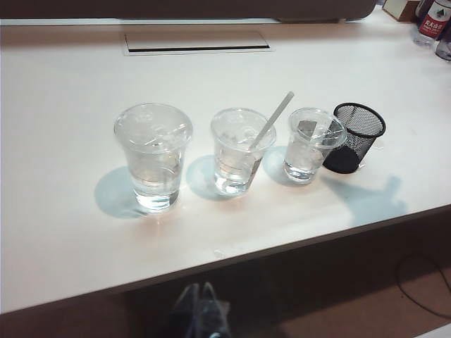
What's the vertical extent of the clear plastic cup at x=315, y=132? 4.3in
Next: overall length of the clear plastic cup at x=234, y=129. 5.3in
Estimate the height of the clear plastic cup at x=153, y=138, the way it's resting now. 5.9in
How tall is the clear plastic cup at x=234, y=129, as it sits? 5.0in
